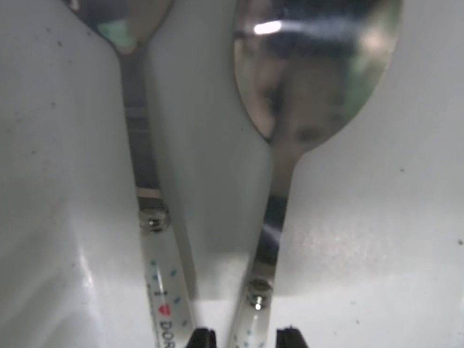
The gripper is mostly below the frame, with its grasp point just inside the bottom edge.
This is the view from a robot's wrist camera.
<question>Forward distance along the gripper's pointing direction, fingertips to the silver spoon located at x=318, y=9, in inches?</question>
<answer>0.6 inches or so.</answer>
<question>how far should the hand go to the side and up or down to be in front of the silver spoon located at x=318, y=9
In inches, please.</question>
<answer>Correction is 0.6 inches right and 3.4 inches up.</answer>
